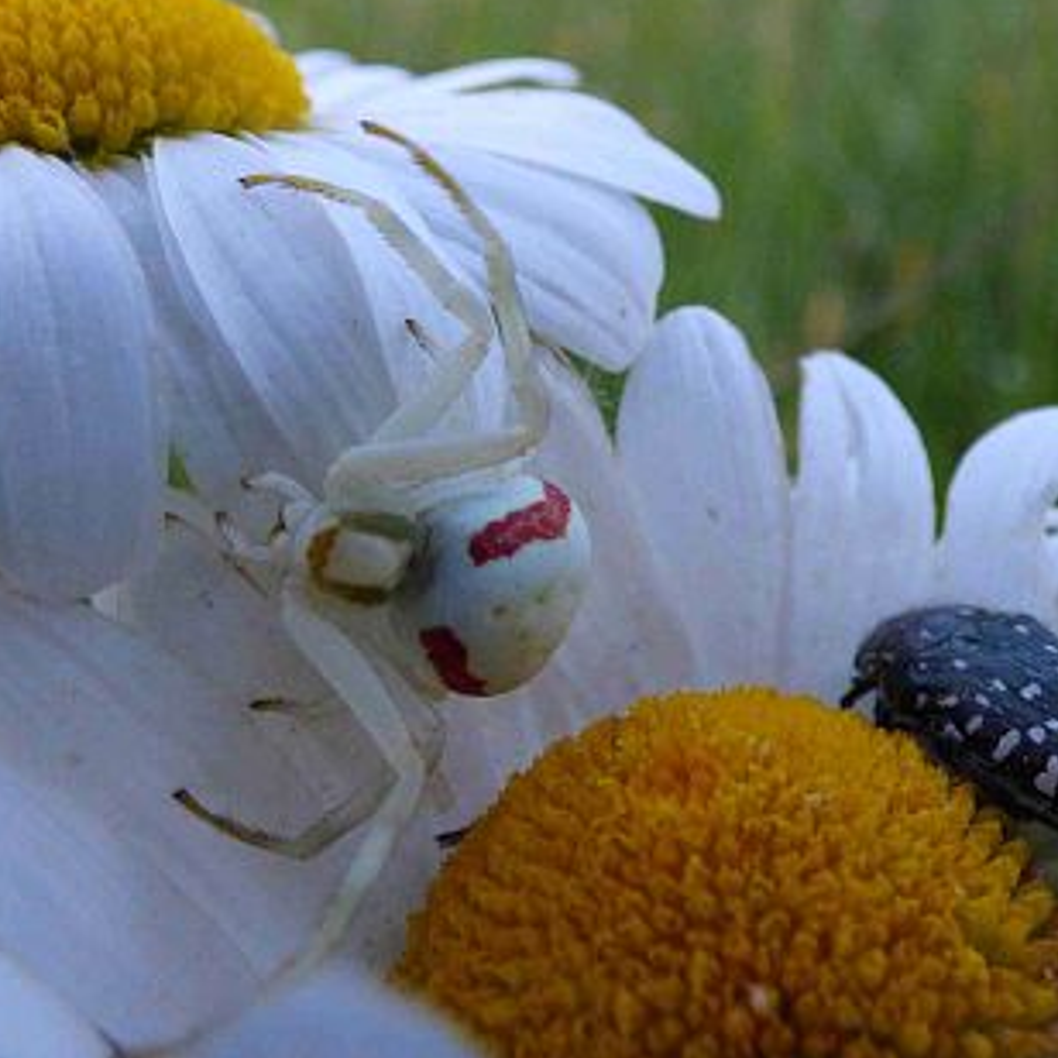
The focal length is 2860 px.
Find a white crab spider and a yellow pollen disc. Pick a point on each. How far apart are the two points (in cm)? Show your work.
White crab spider: pixel (420, 547), depth ≈ 8.4 cm
Yellow pollen disc: pixel (8, 66), depth ≈ 9.2 cm
Gap in the image plane ≈ 2.0 cm
Depth gap = 9.2 - 8.4 = 0.8 cm
Total distance = √(gap in the image plane² + depth gap²) = √(2.0² + 0.8²) = 2.2 cm
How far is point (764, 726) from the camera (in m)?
0.09
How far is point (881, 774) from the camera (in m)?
0.09
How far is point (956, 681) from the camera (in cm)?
8.6
